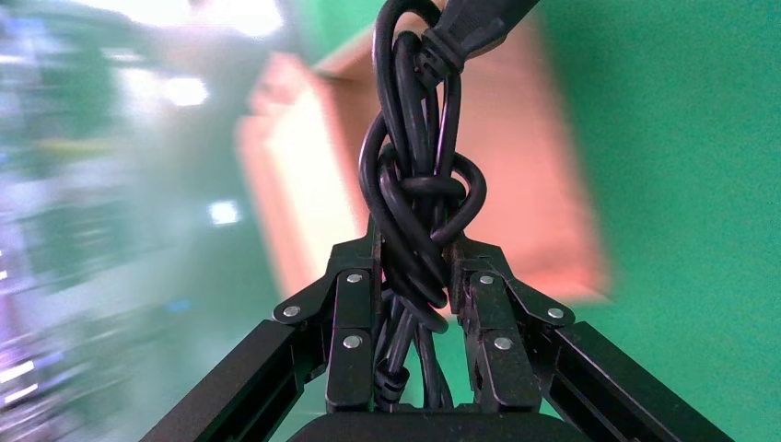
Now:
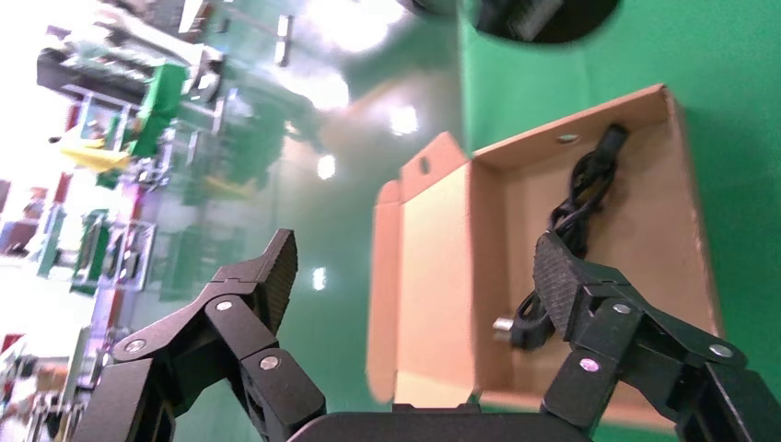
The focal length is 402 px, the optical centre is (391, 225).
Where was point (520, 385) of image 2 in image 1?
hidden
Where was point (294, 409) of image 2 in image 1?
on the gripper
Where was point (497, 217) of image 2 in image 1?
hidden
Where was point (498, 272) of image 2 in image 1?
hidden
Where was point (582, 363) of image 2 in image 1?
on the gripper
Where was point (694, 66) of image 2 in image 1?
out of view
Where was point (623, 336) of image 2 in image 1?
on the gripper
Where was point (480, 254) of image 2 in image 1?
hidden
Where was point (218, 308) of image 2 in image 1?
on the gripper
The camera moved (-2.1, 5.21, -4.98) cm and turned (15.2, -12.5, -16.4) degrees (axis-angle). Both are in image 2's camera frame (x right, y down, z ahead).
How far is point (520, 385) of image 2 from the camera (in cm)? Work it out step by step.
Same point in image 1: hidden, so can't triangulate
Depth by eye: about 33.2 cm
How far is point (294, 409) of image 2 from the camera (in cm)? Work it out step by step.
Same point in image 1: it moves with the camera, so can't triangulate
Depth by eye: about 7.7 cm
